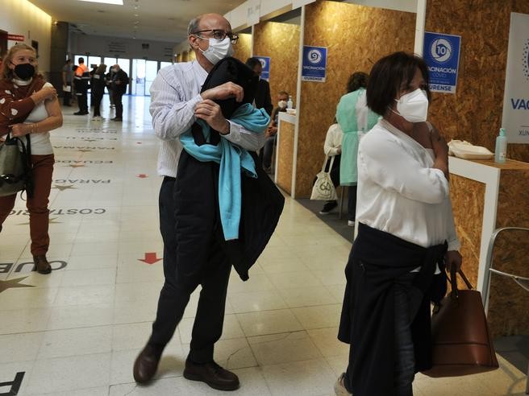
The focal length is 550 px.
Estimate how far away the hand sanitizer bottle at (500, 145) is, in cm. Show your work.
Opposite edges: (502, 127), (499, 163)
True size ~ 20.3 cm
Apparent size = sqrt((502 - 499)**2 + (163 - 127)**2) = 36 px
Distance from the camera = focal length * true size / apparent size = 550 * 20.3 / 36 = 310.1 cm
